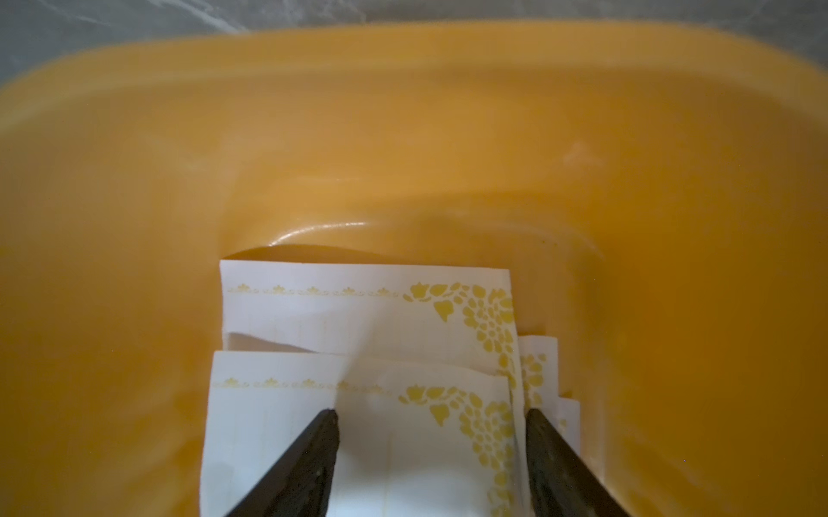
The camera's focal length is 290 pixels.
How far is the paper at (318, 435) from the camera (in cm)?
9.3
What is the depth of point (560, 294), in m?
0.095
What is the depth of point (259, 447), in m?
0.096
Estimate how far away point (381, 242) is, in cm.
9.7
